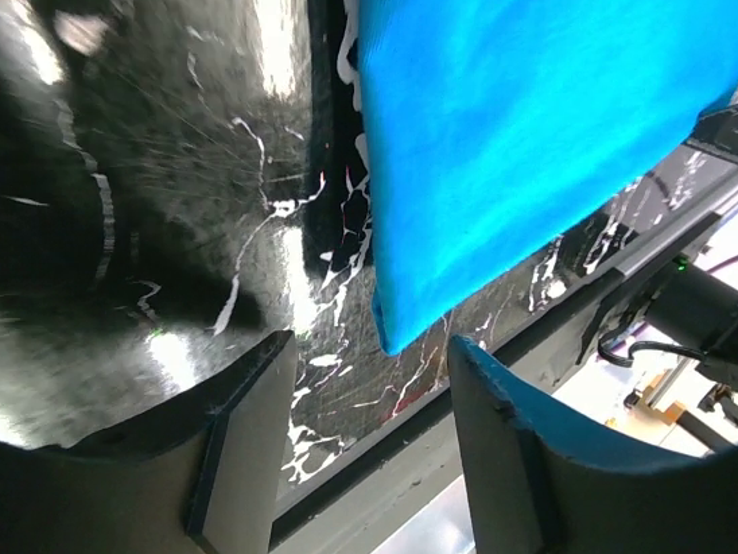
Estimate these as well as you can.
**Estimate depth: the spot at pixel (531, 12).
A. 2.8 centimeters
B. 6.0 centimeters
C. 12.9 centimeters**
C

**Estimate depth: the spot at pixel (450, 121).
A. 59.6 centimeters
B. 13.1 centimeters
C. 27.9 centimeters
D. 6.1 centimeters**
B

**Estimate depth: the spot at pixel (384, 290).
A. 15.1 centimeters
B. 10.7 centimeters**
A

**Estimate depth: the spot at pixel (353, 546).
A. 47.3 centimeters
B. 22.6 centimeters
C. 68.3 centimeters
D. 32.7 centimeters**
D

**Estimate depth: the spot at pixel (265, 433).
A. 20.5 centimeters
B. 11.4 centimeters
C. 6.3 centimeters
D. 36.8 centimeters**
B

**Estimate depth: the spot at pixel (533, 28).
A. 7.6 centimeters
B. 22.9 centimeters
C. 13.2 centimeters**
C

